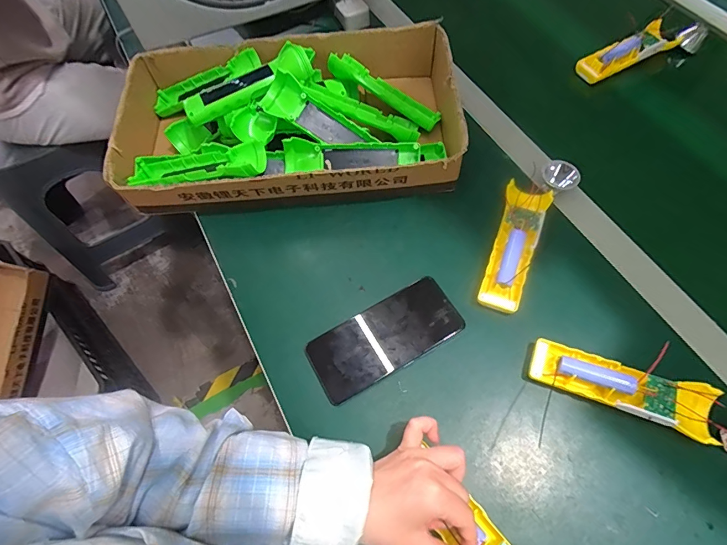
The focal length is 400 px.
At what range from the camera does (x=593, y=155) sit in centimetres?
75.0

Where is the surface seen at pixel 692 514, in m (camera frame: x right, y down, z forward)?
(0.288, 0.212, 0.349)

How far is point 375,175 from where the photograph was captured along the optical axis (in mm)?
459

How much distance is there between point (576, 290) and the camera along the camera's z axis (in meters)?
0.458

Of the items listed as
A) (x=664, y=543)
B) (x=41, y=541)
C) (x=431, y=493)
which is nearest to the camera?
(x=41, y=541)

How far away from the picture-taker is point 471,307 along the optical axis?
444mm

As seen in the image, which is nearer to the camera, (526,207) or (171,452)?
(171,452)

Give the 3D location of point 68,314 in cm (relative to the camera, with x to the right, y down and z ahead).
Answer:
(-81.7, 11.7, 110.9)

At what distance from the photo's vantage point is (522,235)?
450mm

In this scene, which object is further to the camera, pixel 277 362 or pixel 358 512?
pixel 277 362

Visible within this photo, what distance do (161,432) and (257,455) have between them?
78 mm

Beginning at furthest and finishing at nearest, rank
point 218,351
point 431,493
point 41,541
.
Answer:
point 218,351 → point 431,493 → point 41,541

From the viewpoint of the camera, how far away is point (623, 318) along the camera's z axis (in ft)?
1.453

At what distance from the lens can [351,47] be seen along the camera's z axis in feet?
1.805

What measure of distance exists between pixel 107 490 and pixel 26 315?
2.956 ft

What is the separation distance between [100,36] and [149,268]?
2.115 ft

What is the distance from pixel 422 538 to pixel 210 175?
0.408 metres

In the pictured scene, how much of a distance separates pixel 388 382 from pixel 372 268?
0.135 m

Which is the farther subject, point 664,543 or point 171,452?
point 664,543

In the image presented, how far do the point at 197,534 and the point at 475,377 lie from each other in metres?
0.278

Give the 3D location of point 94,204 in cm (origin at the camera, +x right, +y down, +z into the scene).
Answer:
(-94.3, -23.9, 140.0)

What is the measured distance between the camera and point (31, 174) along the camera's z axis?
0.896 metres

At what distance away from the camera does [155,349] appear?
1.186 metres
